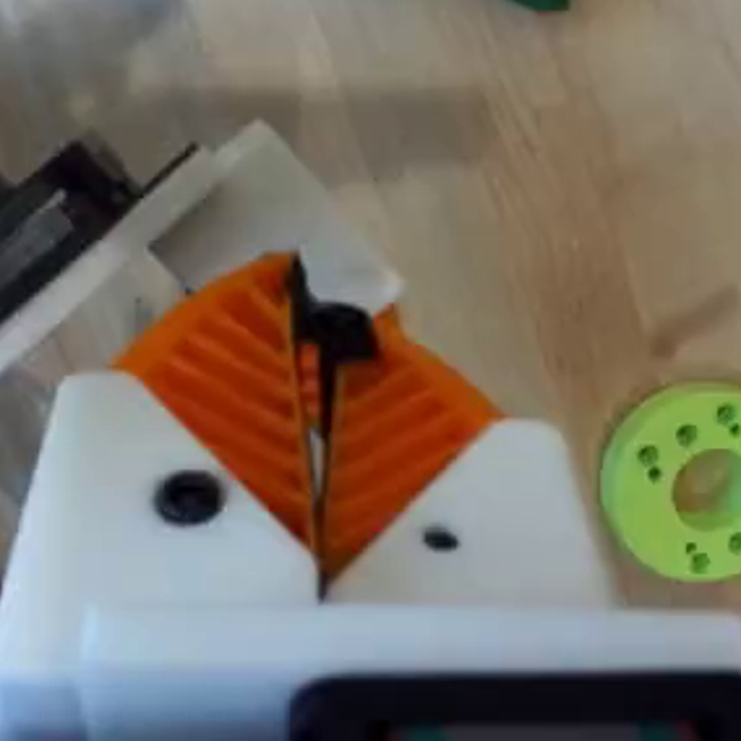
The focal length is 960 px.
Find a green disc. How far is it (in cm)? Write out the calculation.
Position in the image: (703, 457)
Edges: (703, 384), (703, 580)
Size in the image = 580 − 384 = 196 px
True size ≈ 8.9 cm
Distance = focal length × true size / size in the image = 960 × 8.9 / 196 = 43.6 cm
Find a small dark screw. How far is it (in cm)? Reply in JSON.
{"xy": [189, 494], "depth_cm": 12.4}
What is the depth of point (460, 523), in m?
0.126
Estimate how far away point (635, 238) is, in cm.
41.4
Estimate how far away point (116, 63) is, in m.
0.384
